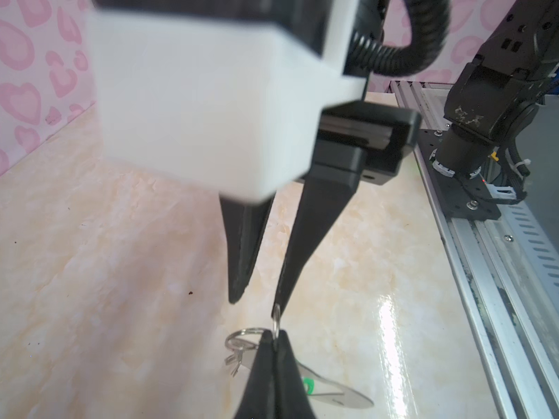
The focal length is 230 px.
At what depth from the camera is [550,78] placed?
26.6 cm

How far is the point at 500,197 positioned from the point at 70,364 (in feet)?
1.879

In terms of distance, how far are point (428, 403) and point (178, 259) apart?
0.951ft

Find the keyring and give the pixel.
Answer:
(340, 394)

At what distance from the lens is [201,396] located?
0.685 ft

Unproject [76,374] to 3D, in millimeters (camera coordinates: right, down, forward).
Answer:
(-194, 147, 217)

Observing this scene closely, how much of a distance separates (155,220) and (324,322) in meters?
0.258

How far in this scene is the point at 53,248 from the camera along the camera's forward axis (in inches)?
11.88

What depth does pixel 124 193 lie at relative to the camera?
0.364 meters

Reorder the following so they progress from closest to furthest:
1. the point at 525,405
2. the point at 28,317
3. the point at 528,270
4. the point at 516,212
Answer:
the point at 525,405, the point at 28,317, the point at 528,270, the point at 516,212

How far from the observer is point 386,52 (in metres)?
0.094

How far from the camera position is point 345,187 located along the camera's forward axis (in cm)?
9.5

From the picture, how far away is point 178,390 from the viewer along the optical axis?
21.1 centimetres

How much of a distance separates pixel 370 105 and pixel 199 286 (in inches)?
9.90

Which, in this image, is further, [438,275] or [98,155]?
[98,155]

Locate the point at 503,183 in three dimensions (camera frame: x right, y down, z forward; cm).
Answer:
(35.2, -3.8, 38.0)

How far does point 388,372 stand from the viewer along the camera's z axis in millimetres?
224

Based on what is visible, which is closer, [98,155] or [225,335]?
[225,335]
